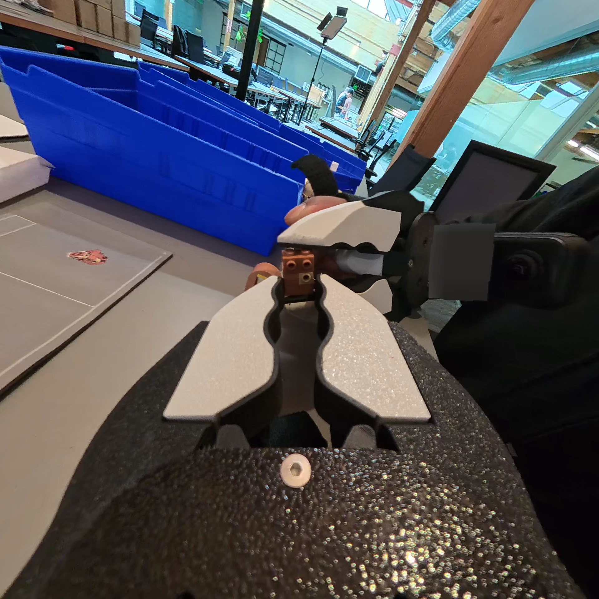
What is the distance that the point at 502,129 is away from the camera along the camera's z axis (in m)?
3.445

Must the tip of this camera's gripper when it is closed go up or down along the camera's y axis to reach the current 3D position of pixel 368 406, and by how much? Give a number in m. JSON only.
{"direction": "down", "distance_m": 0.038}

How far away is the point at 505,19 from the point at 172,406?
75.60 inches

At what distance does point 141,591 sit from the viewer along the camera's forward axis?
0.118 feet

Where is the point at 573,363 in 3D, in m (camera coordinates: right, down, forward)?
(0.205, 0.048, 0.188)

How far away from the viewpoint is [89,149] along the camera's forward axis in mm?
255

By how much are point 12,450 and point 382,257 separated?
0.772 feet

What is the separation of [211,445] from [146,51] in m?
3.113

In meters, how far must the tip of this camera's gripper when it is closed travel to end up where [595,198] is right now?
0.307

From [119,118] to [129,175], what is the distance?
0.175 feet

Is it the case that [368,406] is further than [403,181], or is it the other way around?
[403,181]

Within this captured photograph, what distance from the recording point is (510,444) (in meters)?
0.196

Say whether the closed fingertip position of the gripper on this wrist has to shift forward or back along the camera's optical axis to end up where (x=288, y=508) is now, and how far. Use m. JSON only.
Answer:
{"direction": "back", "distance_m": 0.099}

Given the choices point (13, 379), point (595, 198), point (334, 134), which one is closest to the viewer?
point (13, 379)

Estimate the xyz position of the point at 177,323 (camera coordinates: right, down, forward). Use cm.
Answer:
(-9.9, 2.0, 20.3)

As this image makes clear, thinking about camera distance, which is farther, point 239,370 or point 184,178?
point 184,178

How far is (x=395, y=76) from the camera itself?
183.64 inches

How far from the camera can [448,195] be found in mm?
849

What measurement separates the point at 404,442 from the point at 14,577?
15.5 cm

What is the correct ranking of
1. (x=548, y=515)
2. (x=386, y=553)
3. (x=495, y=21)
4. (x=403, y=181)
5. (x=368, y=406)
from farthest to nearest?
(x=495, y=21), (x=403, y=181), (x=548, y=515), (x=368, y=406), (x=386, y=553)

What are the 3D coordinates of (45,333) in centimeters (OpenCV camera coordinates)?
(-16.0, 2.1, 15.8)

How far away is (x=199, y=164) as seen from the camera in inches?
9.93

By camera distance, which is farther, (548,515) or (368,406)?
(548,515)

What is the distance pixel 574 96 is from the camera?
3065 millimetres

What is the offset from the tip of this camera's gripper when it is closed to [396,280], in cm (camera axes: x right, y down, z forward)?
(7.2, -0.4, 4.2)

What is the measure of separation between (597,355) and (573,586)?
21.6 centimetres

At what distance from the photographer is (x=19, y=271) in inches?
7.18
